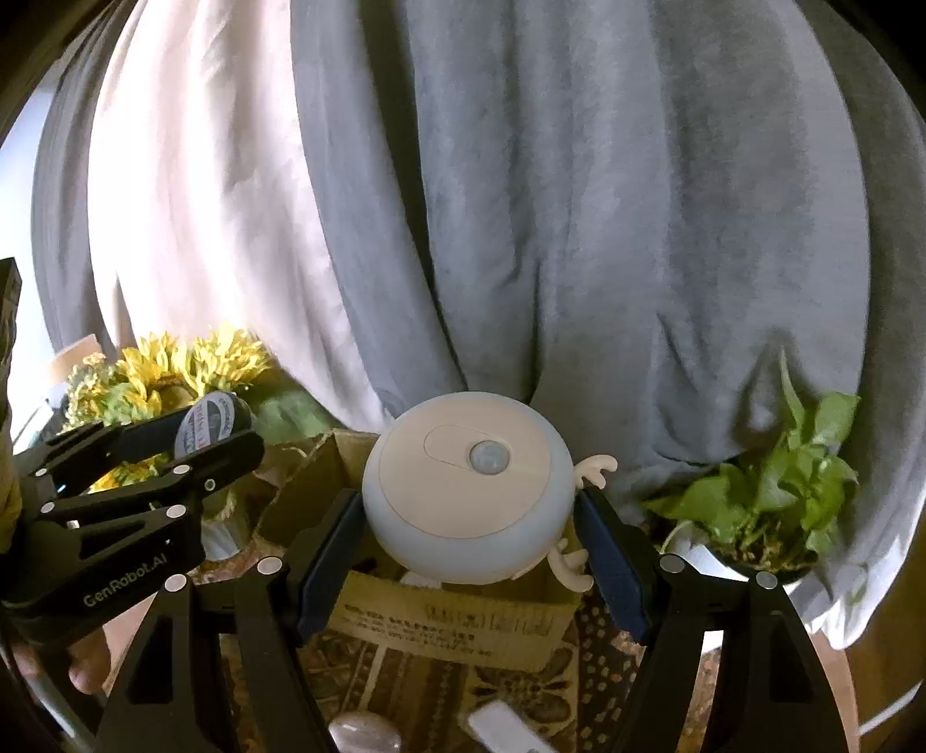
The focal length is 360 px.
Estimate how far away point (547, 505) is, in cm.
9.3
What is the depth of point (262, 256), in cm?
30.4
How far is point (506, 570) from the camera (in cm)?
9.0
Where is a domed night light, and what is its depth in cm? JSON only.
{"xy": [463, 487], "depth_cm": 9.2}
